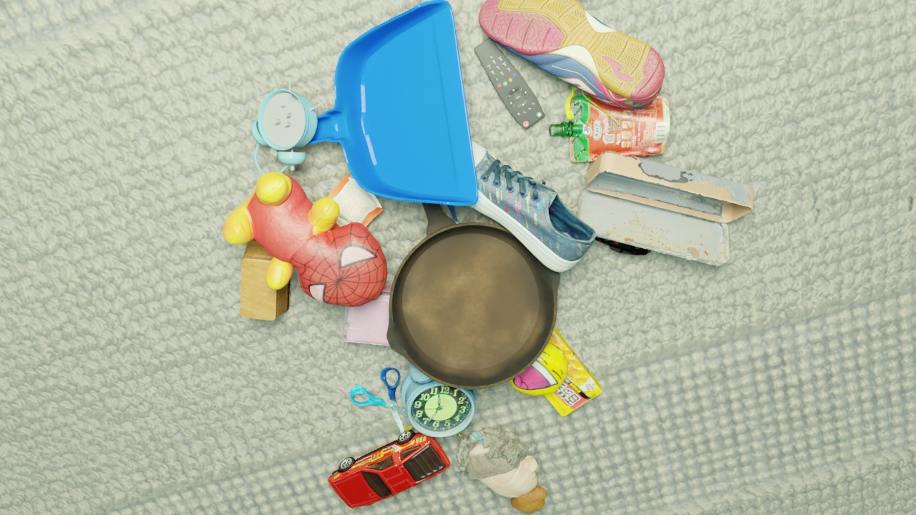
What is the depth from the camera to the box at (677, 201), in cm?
87.4
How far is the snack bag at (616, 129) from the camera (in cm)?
86.8
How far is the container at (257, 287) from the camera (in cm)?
92.2
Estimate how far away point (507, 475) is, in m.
0.993
